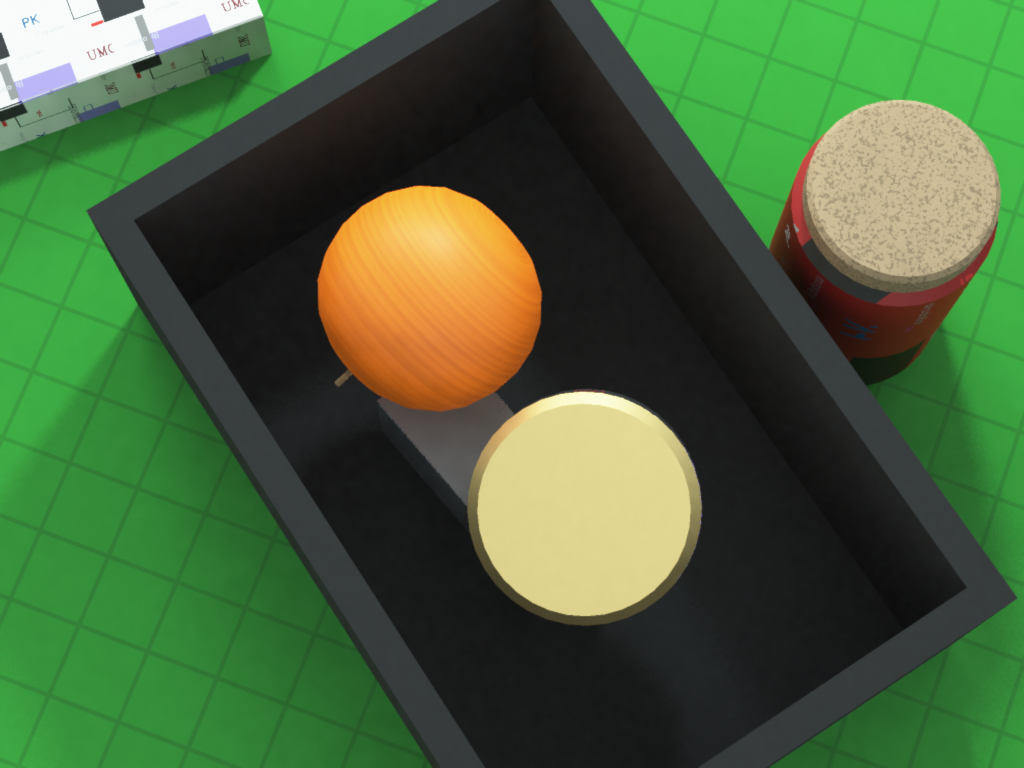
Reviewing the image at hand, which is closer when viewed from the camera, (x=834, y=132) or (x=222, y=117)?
(x=834, y=132)

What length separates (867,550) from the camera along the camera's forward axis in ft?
2.853

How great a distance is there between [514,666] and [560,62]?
0.239 m

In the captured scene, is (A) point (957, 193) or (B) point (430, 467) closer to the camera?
(A) point (957, 193)

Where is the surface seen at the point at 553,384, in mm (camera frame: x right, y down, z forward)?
(17, 0, 914)

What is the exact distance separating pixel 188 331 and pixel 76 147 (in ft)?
0.590

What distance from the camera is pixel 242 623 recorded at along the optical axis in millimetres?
892

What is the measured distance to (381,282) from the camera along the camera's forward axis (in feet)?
2.581

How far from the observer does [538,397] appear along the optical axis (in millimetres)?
913

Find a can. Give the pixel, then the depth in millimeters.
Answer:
(585, 507), 802 millimeters

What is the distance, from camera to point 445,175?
937 mm

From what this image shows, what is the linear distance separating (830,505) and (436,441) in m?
0.160

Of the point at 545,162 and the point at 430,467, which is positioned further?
the point at 545,162

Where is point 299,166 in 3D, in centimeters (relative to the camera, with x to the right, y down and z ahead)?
(-8.2, -8.4, 85.8)

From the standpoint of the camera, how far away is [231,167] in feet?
2.687

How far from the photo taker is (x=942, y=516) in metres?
0.782

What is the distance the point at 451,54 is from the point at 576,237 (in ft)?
0.377

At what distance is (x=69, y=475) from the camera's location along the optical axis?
0.907 metres
